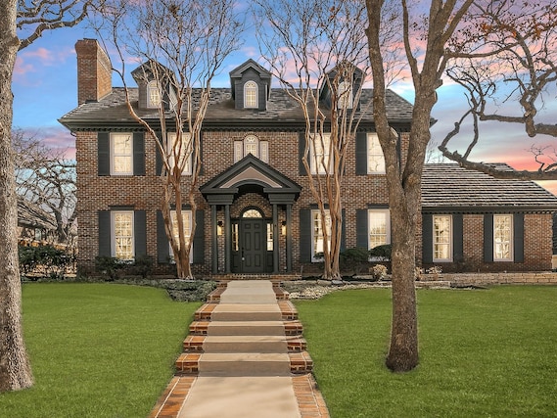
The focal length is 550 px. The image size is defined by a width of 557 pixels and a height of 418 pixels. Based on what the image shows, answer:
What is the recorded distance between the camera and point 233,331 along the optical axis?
10037 mm

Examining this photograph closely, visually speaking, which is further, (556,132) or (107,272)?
(107,272)

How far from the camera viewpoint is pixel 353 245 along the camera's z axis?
21.4m

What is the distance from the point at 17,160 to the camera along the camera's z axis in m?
30.5

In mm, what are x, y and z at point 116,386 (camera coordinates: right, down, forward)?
(-2147, 2341, 7202)

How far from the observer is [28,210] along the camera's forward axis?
108ft

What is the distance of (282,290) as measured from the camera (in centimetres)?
1459

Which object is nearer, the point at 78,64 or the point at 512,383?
the point at 512,383

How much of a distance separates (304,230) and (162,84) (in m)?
7.97

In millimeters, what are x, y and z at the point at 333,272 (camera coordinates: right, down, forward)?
(1908, 2215, 19090)

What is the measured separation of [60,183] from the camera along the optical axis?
32.5 meters

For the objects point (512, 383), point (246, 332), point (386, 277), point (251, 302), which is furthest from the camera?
point (386, 277)

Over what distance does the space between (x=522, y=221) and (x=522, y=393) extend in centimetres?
1703

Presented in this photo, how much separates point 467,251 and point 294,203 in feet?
24.4

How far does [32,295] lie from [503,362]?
41.4 ft

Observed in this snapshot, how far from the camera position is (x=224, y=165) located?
21458 millimetres

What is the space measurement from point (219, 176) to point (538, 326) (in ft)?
40.6

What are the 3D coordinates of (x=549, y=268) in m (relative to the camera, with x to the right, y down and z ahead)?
(11.10, 2.44, 22.56)

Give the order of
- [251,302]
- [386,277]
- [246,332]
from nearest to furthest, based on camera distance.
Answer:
1. [246,332]
2. [251,302]
3. [386,277]

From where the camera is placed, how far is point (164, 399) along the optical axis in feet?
22.6

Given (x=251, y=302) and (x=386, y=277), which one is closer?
(x=251, y=302)

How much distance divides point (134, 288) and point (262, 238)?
6.10 meters

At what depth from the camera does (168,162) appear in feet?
64.7
